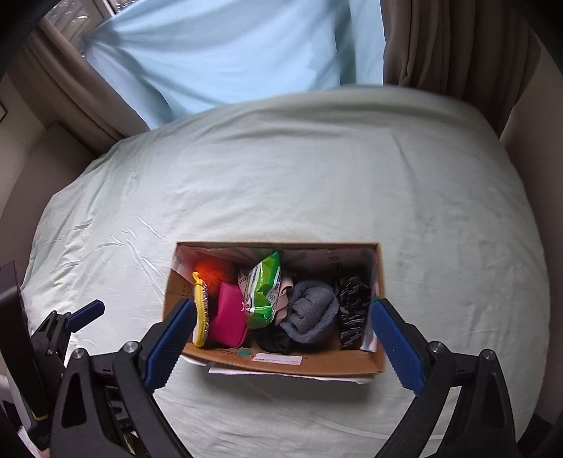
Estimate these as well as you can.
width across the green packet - 4.7 centimetres
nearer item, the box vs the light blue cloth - the box
